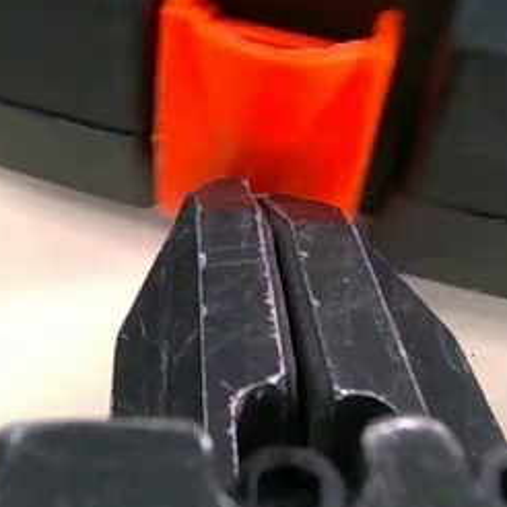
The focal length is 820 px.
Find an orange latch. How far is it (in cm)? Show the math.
Location: (275, 108)
Endpoints: (157, 88), (377, 130)
Size in pixels = √((377 - 157)² + (130 - 88)²) = 224 px
Actual size ≈ 2.8 cm
Distance = focal length · actual size / size in pixels = 820 · 2.8 / 224 = 10.2 cm
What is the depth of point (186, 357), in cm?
6.5
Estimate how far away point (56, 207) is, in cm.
14.7
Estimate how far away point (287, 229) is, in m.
0.083
